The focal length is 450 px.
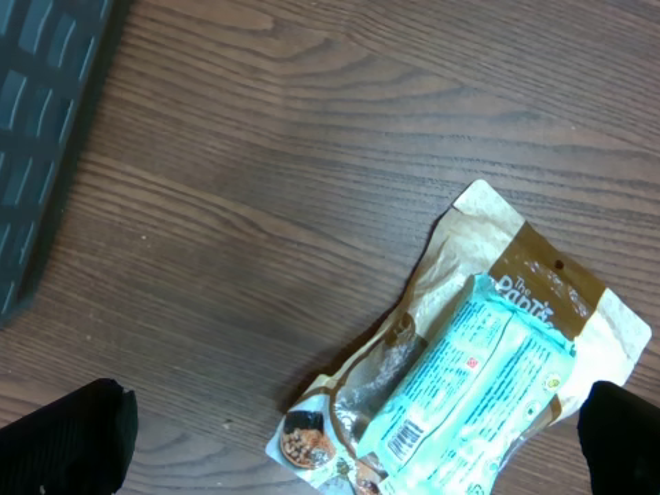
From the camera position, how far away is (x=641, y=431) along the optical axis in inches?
2.89

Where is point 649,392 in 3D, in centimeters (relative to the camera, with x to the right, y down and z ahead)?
(22.3, 10.1, 30.2)

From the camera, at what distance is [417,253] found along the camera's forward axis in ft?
0.98

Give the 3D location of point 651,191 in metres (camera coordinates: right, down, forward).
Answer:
(0.218, -0.038, 0.294)

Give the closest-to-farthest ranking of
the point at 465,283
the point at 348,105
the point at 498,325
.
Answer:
the point at 498,325 < the point at 465,283 < the point at 348,105

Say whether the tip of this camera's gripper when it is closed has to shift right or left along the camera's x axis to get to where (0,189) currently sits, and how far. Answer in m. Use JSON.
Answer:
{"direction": "left", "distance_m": 0.160}

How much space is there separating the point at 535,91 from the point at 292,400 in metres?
0.27

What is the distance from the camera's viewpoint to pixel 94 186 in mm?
300

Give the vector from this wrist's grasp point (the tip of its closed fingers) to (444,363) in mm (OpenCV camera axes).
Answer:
(64, 32, 158)

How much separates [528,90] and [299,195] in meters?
0.17

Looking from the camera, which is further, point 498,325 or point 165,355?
point 165,355

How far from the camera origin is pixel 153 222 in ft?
0.99

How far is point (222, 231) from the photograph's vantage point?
30.1 centimetres

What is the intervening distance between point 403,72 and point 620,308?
0.693 feet

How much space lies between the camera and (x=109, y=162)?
299 millimetres

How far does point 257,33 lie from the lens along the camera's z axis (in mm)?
293

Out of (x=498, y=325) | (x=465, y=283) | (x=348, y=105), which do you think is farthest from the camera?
(x=348, y=105)

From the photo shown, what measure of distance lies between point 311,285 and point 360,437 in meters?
0.10

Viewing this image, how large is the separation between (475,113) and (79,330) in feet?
1.00

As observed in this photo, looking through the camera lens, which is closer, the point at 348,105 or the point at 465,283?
the point at 465,283

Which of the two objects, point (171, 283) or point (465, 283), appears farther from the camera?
point (171, 283)

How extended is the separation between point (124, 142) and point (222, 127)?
0.07m

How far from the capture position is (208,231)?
301 mm

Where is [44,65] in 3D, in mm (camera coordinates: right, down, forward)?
(-137, -88, 217)

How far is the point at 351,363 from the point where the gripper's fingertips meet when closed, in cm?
20.0

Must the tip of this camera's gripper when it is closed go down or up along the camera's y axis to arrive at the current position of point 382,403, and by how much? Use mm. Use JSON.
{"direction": "down", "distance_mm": 61}

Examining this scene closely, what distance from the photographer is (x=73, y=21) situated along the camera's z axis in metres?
0.23
